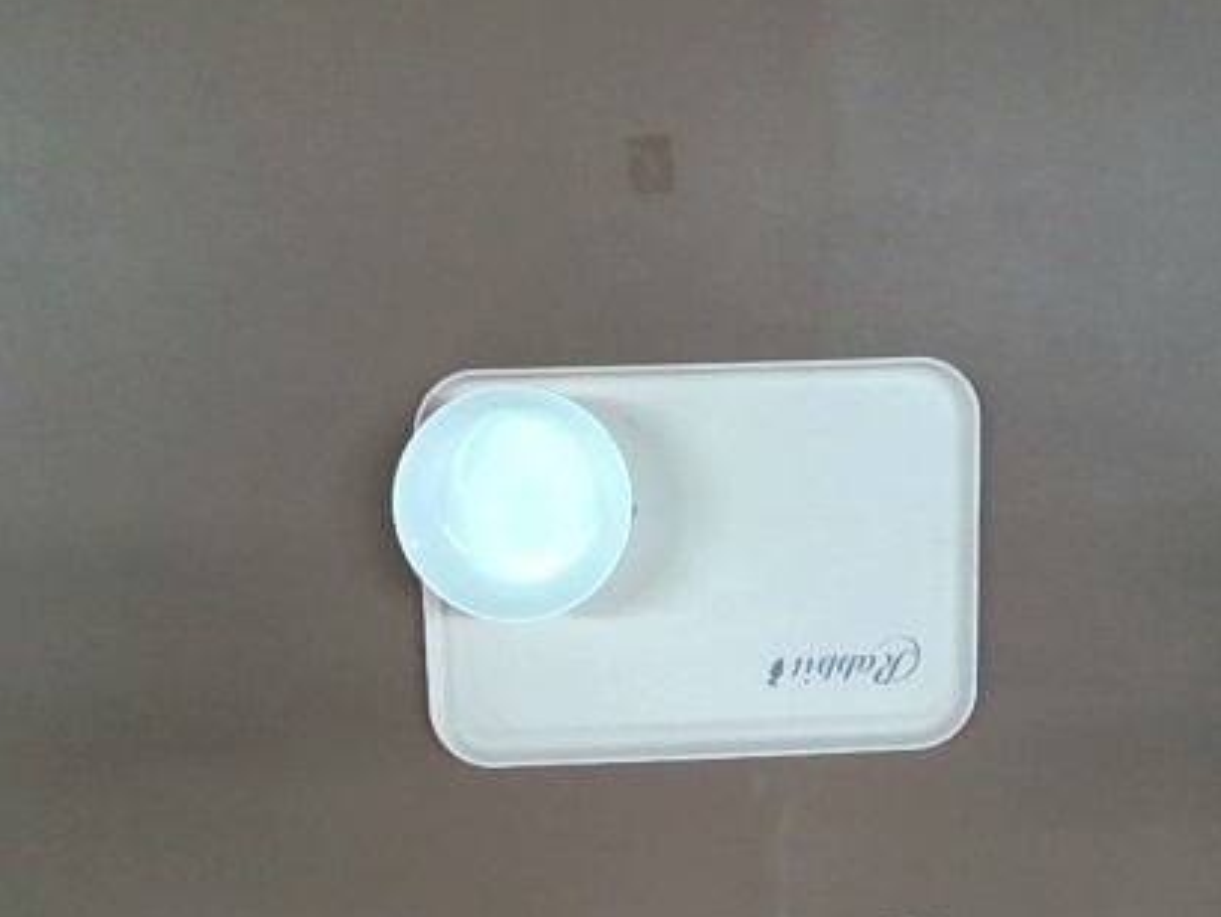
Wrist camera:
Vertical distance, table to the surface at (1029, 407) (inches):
0.0
